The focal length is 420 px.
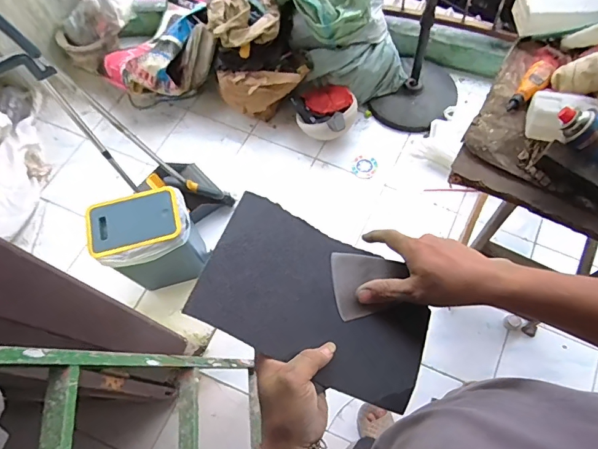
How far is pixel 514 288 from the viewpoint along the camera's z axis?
0.363 meters

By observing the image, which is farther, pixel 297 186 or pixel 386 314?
pixel 297 186

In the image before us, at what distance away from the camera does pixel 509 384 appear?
377 mm

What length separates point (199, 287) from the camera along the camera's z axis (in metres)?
0.343

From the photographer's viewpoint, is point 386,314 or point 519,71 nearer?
point 386,314

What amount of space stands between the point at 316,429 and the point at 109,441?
3.659 ft

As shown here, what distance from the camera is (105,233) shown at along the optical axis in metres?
1.215

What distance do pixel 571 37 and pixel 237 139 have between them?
3.949 feet

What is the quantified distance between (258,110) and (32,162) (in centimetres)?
87.8

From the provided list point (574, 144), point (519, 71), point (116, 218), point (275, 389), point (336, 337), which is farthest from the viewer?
point (116, 218)

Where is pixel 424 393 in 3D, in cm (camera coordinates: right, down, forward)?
(39.5, 52.8, 123.0)

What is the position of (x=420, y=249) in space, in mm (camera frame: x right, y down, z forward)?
(120, 25, 399)

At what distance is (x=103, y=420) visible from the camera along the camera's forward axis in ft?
3.978

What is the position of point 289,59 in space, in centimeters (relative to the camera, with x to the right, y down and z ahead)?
(-2.6, -59.8, 160.6)

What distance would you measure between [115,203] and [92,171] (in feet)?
1.878

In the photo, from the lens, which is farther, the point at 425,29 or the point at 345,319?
the point at 425,29

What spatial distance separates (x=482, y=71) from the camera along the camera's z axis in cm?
177.8

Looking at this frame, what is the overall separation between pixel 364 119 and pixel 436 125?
0.287 meters

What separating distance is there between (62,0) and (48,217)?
916 millimetres

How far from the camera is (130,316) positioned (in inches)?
34.10

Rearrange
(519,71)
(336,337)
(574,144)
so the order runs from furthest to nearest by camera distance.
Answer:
(519,71) > (574,144) > (336,337)

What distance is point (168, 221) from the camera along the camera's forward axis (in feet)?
4.016

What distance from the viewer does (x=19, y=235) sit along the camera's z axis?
160.5cm
